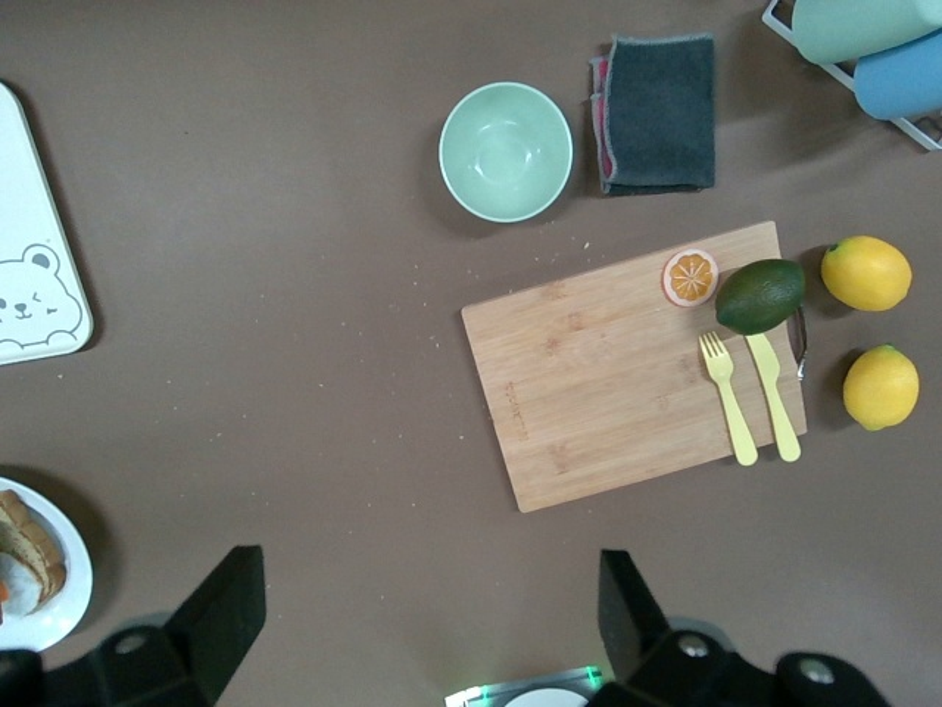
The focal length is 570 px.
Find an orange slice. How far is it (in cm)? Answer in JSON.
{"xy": [692, 273], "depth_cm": 57.2}
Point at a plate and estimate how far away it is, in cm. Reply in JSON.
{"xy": [34, 632], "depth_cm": 63.5}
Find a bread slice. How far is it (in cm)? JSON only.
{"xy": [24, 538], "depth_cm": 60.2}
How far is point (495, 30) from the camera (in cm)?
53.5
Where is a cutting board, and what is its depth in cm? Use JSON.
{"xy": [599, 391], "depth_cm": 60.1}
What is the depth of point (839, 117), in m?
0.560
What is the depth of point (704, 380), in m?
0.602
